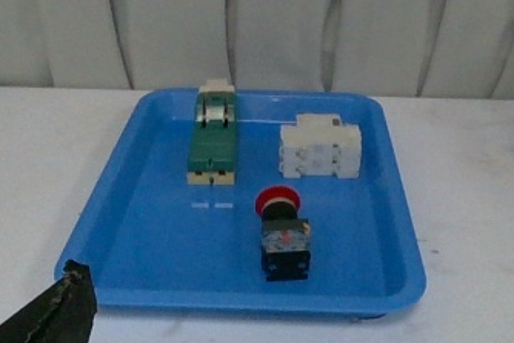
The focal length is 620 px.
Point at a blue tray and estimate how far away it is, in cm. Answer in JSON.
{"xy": [165, 242], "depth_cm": 50.6}
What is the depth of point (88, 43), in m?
0.71
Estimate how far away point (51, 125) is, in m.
0.67
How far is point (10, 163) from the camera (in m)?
0.60
